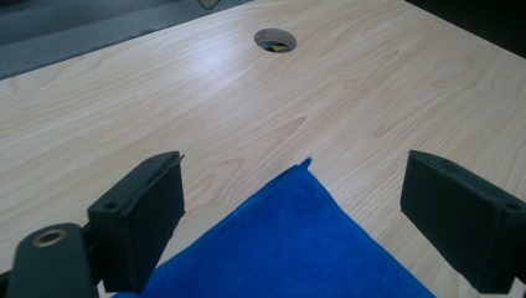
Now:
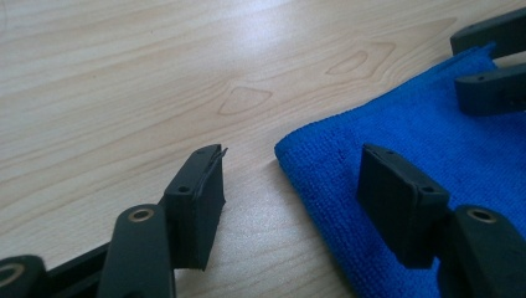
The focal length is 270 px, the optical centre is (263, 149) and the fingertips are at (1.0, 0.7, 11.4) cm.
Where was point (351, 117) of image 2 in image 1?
[182, 257]
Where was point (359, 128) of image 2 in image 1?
[184, 271]
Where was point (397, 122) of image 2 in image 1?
[223, 253]
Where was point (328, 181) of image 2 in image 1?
out of view
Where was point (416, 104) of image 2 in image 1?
[247, 227]
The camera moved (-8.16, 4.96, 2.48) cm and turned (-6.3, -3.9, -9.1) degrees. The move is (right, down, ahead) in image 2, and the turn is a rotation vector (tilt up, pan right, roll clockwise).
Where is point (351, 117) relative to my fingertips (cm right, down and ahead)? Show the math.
Match in image 1: (182, 257)
Lens distortion: small
With the camera's turn undone = (182, 257) rotated by (6.3, 3.9, 9.1) degrees = (191, 210)
Parallax in x = 191 - 351 = -160 px
Pixels from centre = 191 - 263 = -72 px
Depth = (focal length · move right - pixels from centre · move ahead) / parallax = (270 · (-8.16) - (-72) · 2.48) / (-160) = (-2203.2 - (-178.56)) / (-160) = -2024.64 / (-160) = 12.7 cm
Right of the camera = (x - centre x) · depth / focal length = (351 - 263) · 12.7 / 270 = 4.1 cm
Down from the camera = (y - centre y) · depth / focal length = (117 - 149) · 12.7 / 270 = -1.5 cm
Offset = (right, down, depth) - fingertips = (4.1, -1.5, 12.7) - (1.0, 0.7, 11.4) = (3.1, -2.2, 1.3) cm
Between the fingers? no
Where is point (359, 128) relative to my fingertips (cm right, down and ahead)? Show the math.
Match in image 1: (184, 271)
Lens distortion: small
With the camera's turn undone = (184, 271) rotated by (6.3, 3.9, 9.1) degrees = (191, 223)
Parallax in x = 191 - 359 = -168 px
Pixels from centre = 191 - 263 = -72 px
Depth = (focal length · move right - pixels from centre · move ahead) / parallax = (270 · (-8.16) - (-72) · 2.48) / (-168) = (-2203.2 - (-178.56)) / (-168) = -2024.64 / (-168) = 12.1 cm
Right of the camera = (x - centre x) · depth / focal length = (359 - 263) · 12.1 / 270 = 4.3 cm
Down from the camera = (y - centre y) · depth / focal length = (128 - 149) · 12.1 / 270 = -0.9 cm
Offset = (right, down, depth) - fingertips = (4.3, -0.9, 12.1) - (1.0, 0.7, 11.4) = (3.3, -1.6, 0.7) cm
Between the fingers? maybe
